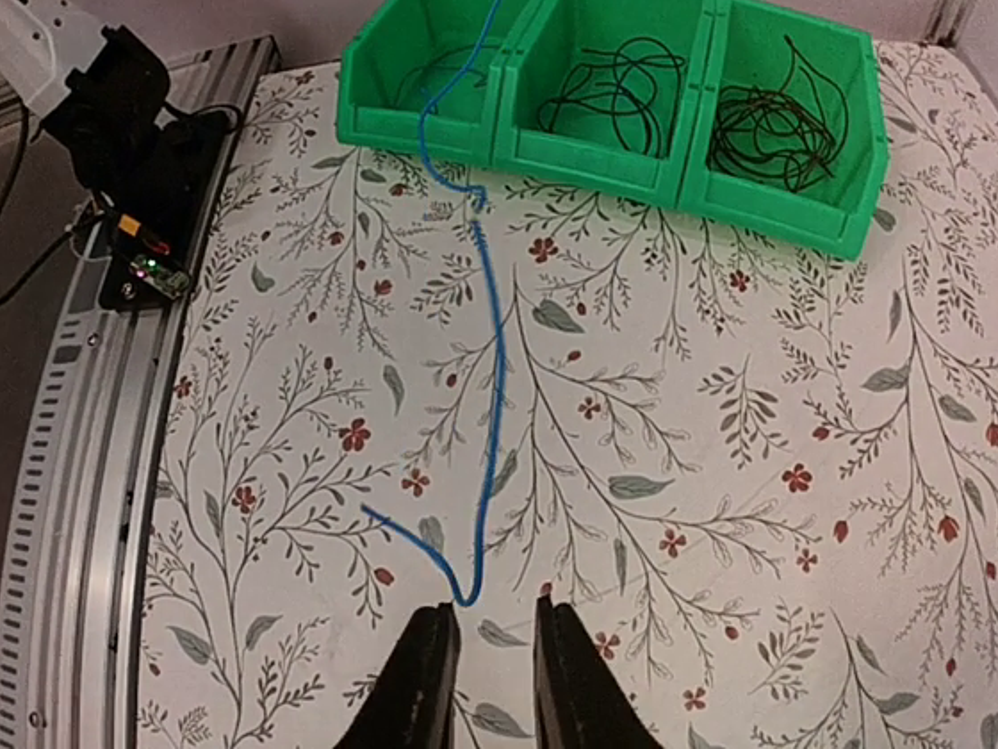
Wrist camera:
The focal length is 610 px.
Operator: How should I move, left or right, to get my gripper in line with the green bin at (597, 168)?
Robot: Relative to my fingers, the green bin at (597, 168) is on my right.
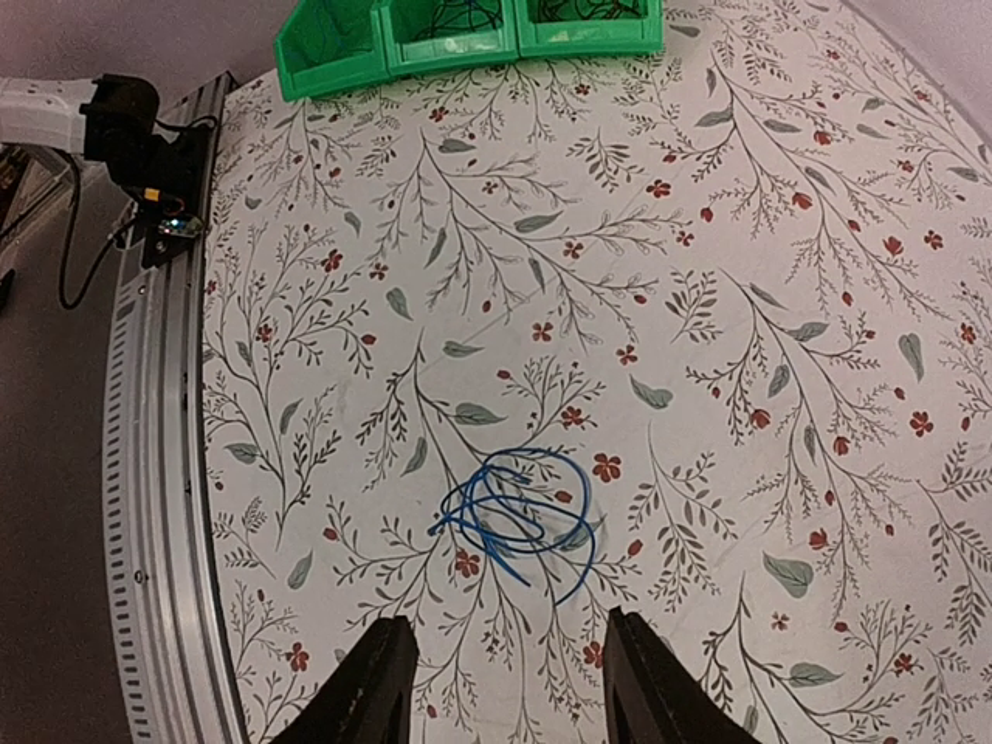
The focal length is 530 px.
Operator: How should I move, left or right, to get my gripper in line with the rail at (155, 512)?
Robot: Relative to my fingers, the rail at (155, 512) is on my left.
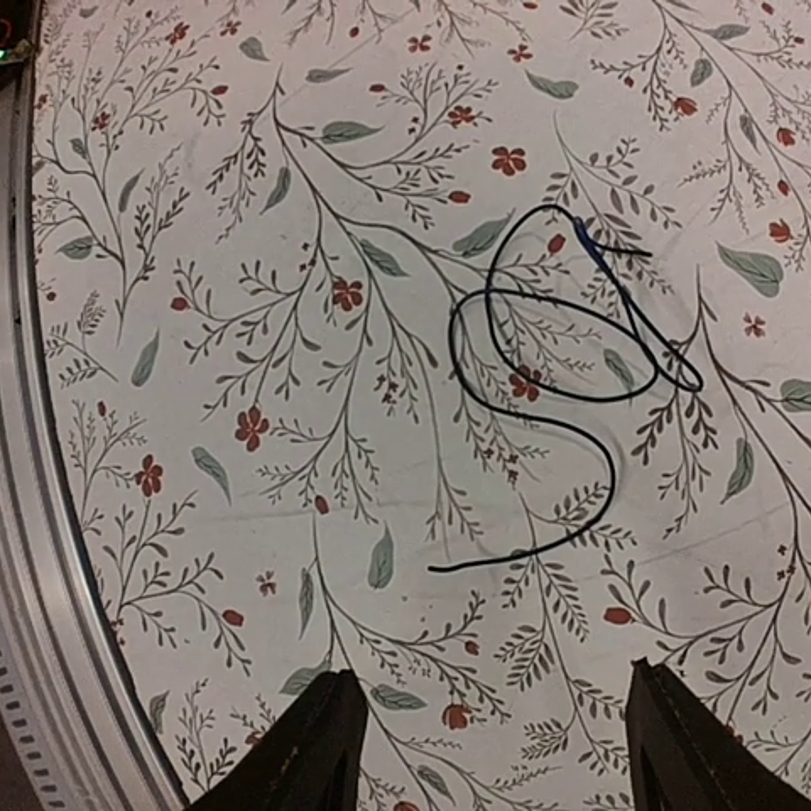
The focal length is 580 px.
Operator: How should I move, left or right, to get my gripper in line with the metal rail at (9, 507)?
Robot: Relative to my fingers, the metal rail at (9, 507) is on my left.
